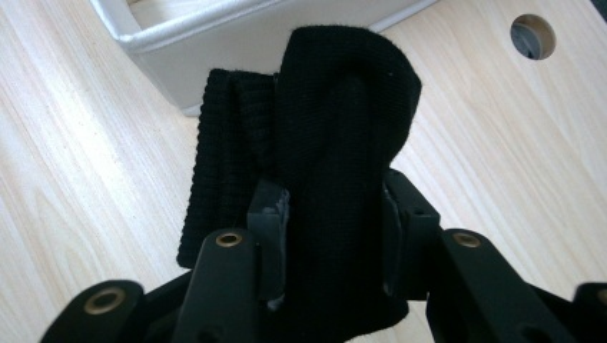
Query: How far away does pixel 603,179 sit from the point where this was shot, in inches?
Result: 11.6 in.
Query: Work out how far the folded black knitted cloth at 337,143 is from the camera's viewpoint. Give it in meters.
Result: 0.089 m.
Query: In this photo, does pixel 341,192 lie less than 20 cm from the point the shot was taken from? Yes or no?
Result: Yes.
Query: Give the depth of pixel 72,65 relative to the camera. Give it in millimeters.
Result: 246 mm.
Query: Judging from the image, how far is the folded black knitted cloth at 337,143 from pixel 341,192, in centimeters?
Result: 1.4 cm.
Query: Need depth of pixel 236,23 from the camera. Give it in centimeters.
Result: 16.9 cm.
